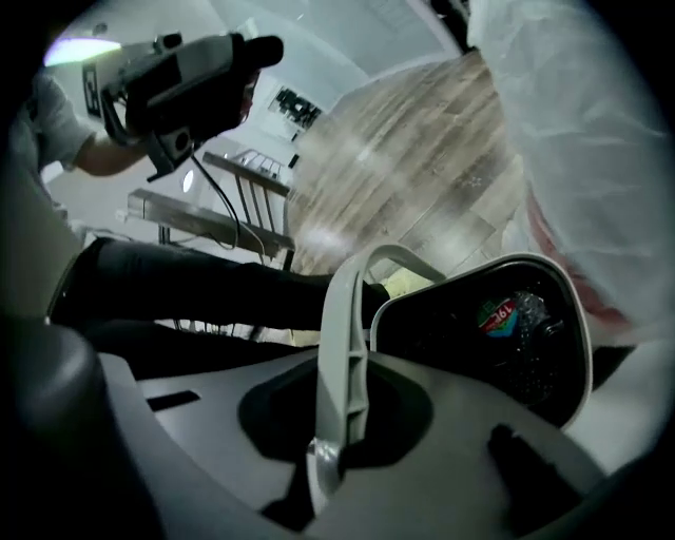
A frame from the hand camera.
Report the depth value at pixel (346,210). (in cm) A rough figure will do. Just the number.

82

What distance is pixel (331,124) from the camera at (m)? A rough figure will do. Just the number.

1.71

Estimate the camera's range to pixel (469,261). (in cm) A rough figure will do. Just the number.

33

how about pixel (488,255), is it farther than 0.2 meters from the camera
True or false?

true

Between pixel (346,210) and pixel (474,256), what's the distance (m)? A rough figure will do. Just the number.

0.65

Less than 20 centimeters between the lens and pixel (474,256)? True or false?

false

